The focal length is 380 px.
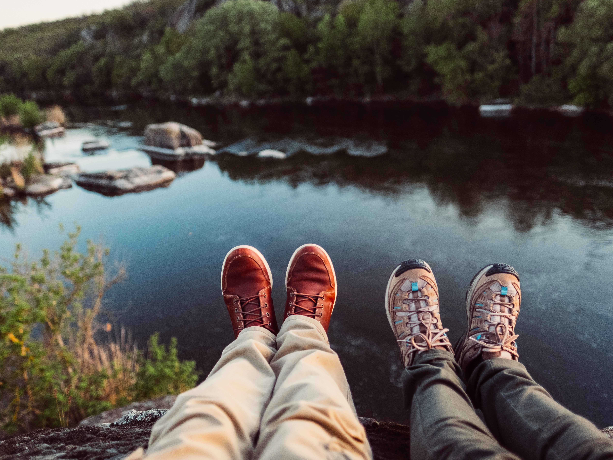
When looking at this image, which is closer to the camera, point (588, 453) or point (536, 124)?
point (588, 453)

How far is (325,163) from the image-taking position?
36.4 feet

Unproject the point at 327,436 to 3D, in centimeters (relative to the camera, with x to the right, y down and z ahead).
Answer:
(6, 60, 110)

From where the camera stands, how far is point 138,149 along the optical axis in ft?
46.9

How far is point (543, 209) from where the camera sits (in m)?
7.01

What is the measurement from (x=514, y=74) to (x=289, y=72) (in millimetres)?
14029

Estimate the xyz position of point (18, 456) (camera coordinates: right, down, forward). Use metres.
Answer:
(-1.16, 0.91, 1.56)

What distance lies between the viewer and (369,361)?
3994mm

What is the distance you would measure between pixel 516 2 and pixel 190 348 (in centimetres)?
2440

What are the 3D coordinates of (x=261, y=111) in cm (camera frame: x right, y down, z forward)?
(-269, -708, 2276)

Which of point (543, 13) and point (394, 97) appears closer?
point (543, 13)

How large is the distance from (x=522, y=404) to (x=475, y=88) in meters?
21.5

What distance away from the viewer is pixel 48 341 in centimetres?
361

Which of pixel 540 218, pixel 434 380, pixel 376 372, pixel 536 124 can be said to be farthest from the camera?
pixel 536 124

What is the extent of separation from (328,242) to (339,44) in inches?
898

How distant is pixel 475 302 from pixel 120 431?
2.07 m

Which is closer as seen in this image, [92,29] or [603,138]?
[603,138]

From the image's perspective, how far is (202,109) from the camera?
24849 millimetres

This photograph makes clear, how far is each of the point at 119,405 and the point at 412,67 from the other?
23870 mm

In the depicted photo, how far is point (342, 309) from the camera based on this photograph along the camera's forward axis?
478cm

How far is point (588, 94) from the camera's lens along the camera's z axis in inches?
604

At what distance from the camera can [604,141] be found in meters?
11.0

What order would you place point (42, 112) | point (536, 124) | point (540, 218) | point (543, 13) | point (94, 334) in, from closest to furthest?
point (94, 334), point (540, 218), point (536, 124), point (543, 13), point (42, 112)
